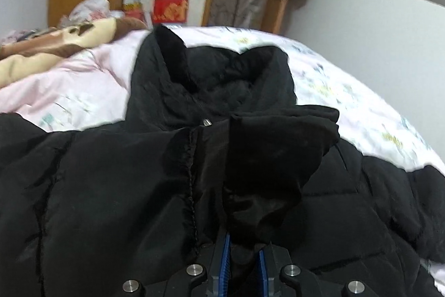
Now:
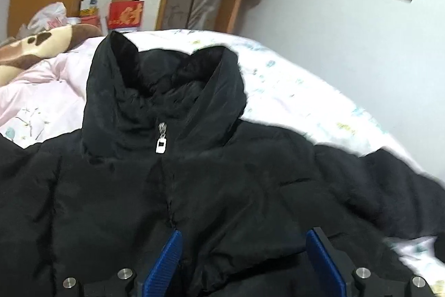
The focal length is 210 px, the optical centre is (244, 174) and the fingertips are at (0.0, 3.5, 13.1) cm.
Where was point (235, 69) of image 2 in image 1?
[286, 71]
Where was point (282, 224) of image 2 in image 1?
[325, 238]
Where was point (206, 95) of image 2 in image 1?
[254, 95]
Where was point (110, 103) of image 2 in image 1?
[154, 96]
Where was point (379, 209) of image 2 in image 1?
[420, 230]
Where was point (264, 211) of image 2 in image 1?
[304, 220]
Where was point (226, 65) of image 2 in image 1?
[276, 65]
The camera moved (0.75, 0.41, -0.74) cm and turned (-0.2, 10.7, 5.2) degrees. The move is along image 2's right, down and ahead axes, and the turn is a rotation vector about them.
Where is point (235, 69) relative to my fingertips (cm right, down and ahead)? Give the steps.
In image 1: (286, 71)
Lens distortion: too large to triangulate
Estimated depth: about 30.2 cm
Right of the camera: about -1.4 cm
Down from the camera: about -16.5 cm
From the fingertips = (right, down, depth) - fingertips = (-1.4, -16.5, 30.2) - (0.0, 3.5, 13.1) = (-1.4, -20.0, 17.1) cm
If I closed now, would that point be between the fingertips? no
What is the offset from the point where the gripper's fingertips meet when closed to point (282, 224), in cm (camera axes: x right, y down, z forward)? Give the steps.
In image 1: (325, 238)
Lens distortion: too large to triangulate
Estimated depth: about 18.4 cm
Right of the camera: about 3.5 cm
Down from the camera: about 4.5 cm
From the fingertips = (right, down, depth) - fingertips = (3.5, 4.5, 18.4) - (0.0, 3.5, 13.1) = (3.5, 1.0, 5.3) cm
If I closed now, would that point be between the fingertips? no
